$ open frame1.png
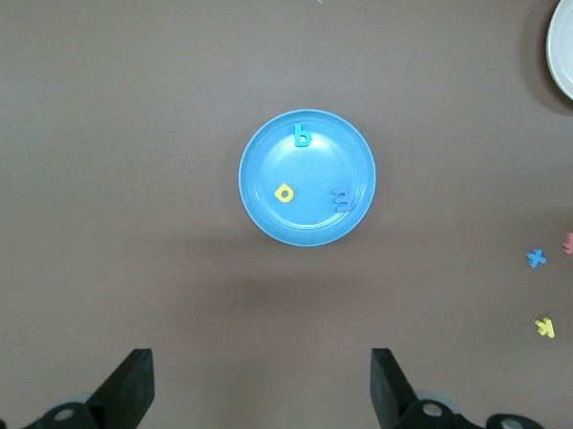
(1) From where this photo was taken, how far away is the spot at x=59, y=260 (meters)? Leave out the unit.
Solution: 0.574
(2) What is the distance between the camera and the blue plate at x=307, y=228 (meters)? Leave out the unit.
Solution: 0.556
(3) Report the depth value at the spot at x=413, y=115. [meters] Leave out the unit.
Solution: 0.540
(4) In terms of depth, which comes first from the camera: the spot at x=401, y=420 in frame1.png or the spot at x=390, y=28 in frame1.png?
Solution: spot at x=401, y=420 in frame1.png
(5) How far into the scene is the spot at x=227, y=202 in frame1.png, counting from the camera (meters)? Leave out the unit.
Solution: 0.560
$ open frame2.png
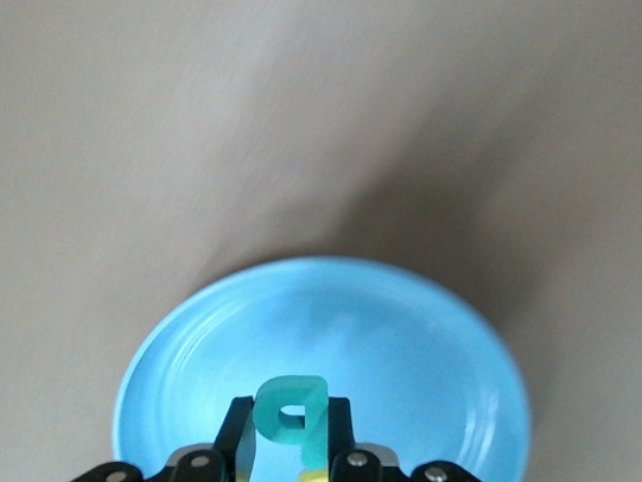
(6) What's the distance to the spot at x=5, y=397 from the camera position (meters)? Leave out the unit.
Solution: 0.234
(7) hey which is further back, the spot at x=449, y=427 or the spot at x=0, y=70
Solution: spot at x=449, y=427
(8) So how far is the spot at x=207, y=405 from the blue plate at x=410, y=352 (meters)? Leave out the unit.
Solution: 0.103
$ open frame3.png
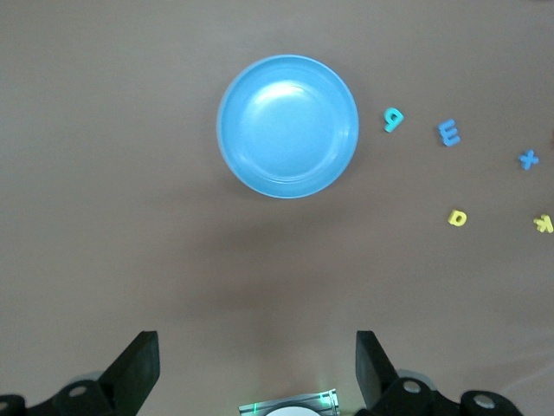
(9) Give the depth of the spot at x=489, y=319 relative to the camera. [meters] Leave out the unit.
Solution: 0.613
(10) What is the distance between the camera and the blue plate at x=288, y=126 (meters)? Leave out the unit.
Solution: 0.485
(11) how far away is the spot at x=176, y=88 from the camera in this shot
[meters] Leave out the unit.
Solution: 0.469
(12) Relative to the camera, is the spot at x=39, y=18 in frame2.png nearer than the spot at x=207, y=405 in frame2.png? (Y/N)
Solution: Y.
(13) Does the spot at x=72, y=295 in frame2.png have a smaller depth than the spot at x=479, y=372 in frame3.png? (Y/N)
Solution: Y.
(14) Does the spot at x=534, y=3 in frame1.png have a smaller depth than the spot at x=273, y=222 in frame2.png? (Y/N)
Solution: N.
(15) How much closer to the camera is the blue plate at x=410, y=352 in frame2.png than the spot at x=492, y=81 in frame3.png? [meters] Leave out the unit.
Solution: 0.270
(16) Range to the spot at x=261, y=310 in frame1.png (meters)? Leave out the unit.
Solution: 0.588
